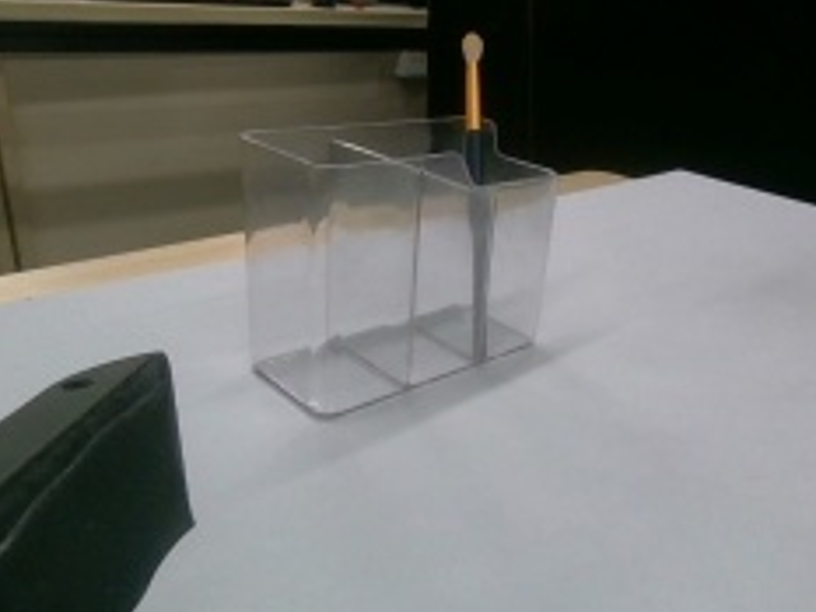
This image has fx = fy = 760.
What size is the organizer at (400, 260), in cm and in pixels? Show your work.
Physical size: about 13.6 cm
Edges: (245, 275), (549, 256)
Size in pixels = sqrt((549 - 245)^2 + (275 - 256)^2) = 305 px
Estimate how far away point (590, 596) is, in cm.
22.2
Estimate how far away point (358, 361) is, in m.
0.297
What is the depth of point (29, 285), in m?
0.440
